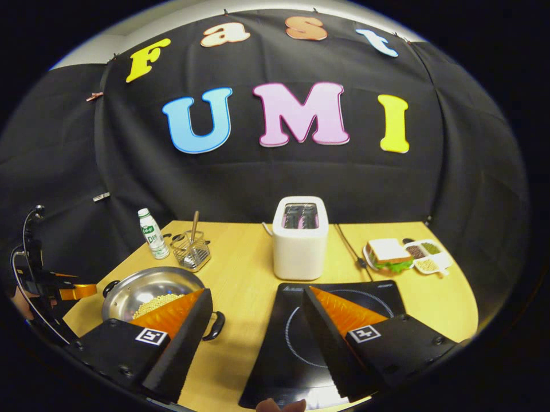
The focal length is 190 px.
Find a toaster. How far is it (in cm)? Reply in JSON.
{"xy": [299, 237], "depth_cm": 37.6}
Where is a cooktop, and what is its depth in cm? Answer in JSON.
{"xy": [301, 329], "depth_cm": 25.6}
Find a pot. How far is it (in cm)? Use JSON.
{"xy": [153, 291], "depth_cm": 37.4}
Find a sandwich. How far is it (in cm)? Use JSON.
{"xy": [387, 253], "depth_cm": 39.2}
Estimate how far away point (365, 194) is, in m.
0.723
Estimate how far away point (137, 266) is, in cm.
52.9
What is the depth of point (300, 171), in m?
0.742
